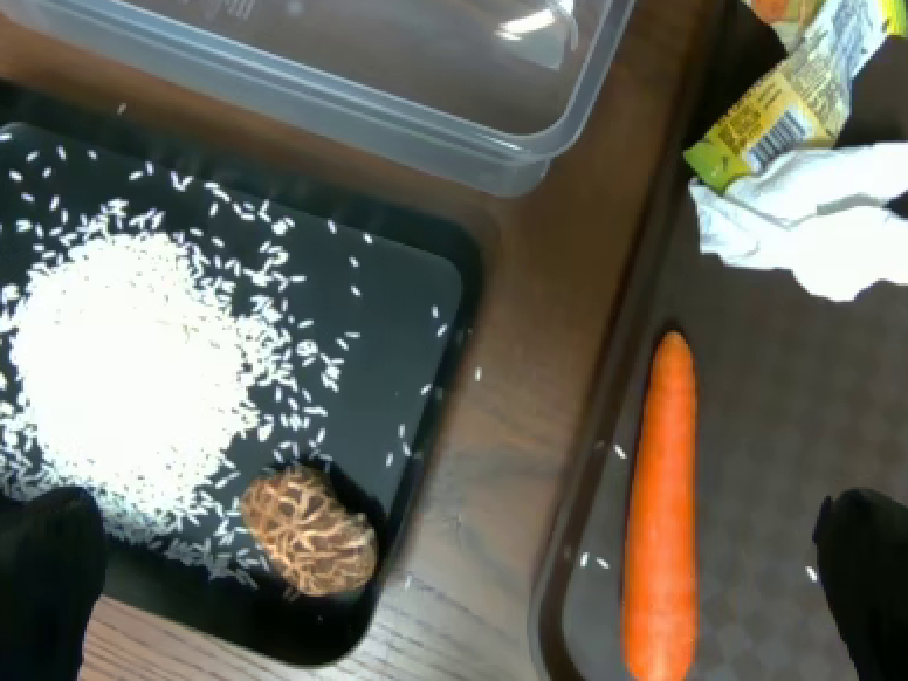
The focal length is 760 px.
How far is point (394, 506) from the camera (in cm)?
33.5
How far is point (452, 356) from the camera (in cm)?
34.9
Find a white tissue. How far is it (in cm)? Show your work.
Pixel: (801, 221)
Opposite edges: (836, 150), (869, 284)
Span in the image = √((869 − 836)² + (284 − 150)²) = 138 px
Physical span ≈ 6.1 cm
Distance = focal length × physical span / span in the image = 760 × 6.1 / 138 = 33.6 cm
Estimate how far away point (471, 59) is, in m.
0.38
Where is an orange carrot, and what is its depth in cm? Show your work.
Pixel: (661, 611)
Opposite edges: (630, 506), (693, 506)
Span in the image = 693 − 630 = 63 px
Physical span ≈ 2.6 cm
Distance = focal length × physical span / span in the image = 760 × 2.6 / 63 = 31.4 cm
